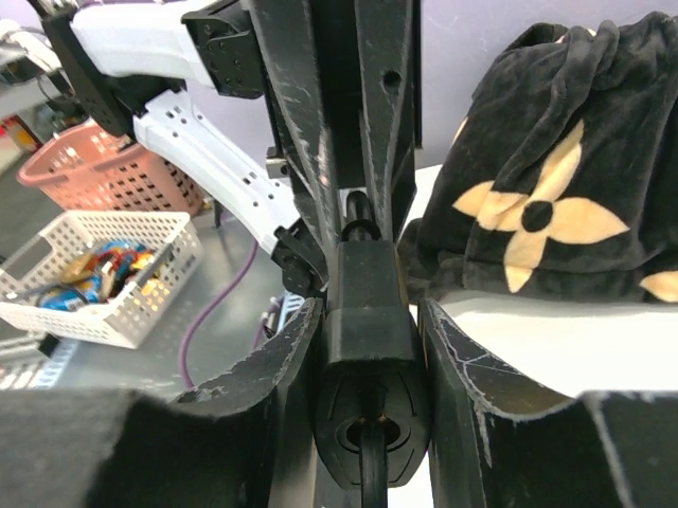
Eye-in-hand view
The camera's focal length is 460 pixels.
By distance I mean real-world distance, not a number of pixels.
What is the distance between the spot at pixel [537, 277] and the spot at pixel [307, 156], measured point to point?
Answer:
371 millimetres
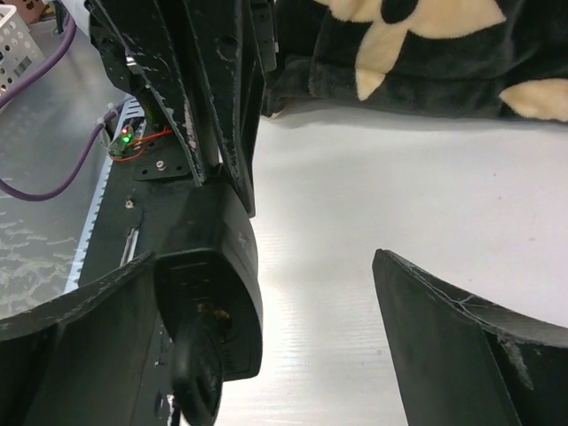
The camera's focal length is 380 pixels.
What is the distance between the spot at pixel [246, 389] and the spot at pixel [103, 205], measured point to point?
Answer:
246 millimetres
